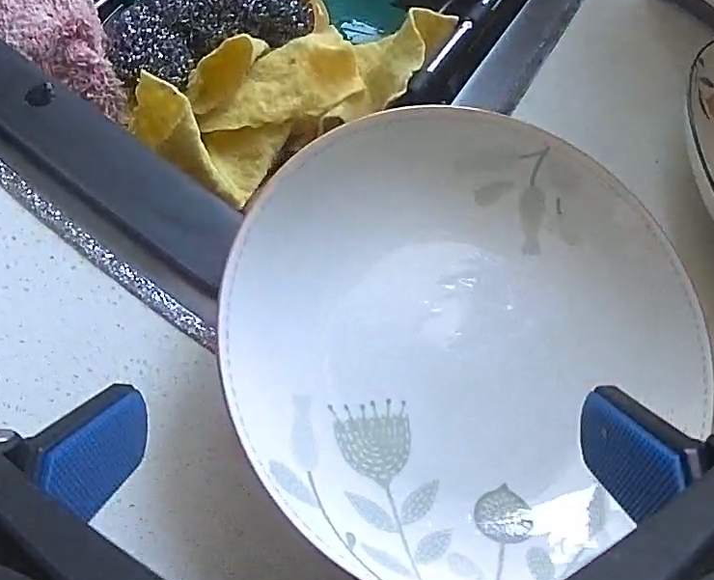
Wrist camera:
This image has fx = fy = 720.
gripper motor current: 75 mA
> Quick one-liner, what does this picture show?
A gripper's view of a white plant-patterned dish on a pale speckled surface, with cleaning cloths behind it.
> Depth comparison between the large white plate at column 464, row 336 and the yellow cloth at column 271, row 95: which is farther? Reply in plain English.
The yellow cloth is further.
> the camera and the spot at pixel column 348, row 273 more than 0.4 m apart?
nope
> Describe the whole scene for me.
A white dish with a grey-green plant pattern sits between two blue-padded gripper fingers, over a pale speckled surface. Behind it is a dark-edged container or recess holding a crumpled yellow cloth, a pink fuzzy cloth and a dark shiny scrubber-like bundle. Part of another patterned dish shows at the right edge.
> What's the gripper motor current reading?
75 mA
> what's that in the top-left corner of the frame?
A pink fuzzy cloth
